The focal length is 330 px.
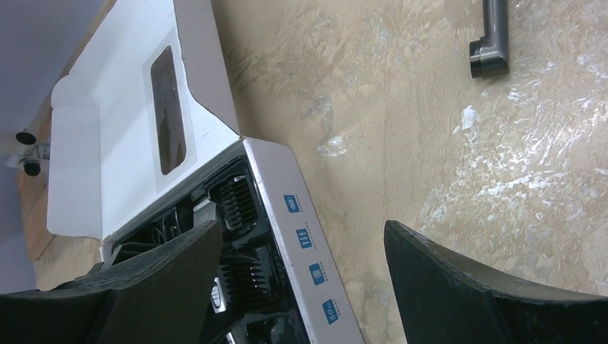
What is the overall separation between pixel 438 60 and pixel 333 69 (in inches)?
3.49

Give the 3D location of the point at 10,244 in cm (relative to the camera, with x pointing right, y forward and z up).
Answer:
(-64.0, 70.3, -15.9)

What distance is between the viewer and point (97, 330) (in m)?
0.060

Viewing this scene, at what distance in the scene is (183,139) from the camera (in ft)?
1.042

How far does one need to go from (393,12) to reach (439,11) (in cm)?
3.7

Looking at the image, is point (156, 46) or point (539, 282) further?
point (156, 46)

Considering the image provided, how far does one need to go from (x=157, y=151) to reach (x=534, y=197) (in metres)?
0.336

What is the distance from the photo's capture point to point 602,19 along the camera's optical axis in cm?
18.8

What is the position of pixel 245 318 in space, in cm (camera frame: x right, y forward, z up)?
(-4.9, 27.2, -12.3)

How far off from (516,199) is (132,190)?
0.366 meters

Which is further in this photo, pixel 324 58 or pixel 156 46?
pixel 156 46

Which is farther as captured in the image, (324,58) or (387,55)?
(324,58)

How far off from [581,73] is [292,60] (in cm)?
22.1

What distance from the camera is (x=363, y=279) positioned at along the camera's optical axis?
0.265m

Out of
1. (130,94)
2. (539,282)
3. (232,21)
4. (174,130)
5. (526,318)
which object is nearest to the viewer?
(526,318)

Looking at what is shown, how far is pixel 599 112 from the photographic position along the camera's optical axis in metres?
0.187

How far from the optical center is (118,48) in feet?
1.368

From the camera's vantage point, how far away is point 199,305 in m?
0.117

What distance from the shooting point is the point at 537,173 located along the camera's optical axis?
7.95 inches

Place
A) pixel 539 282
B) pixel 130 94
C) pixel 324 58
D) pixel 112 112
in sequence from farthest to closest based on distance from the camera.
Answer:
pixel 112 112
pixel 130 94
pixel 324 58
pixel 539 282

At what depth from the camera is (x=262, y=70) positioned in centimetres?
33.8

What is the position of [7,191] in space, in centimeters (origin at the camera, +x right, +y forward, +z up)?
(-68.3, 74.1, -4.5)

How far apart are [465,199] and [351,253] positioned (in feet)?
0.328
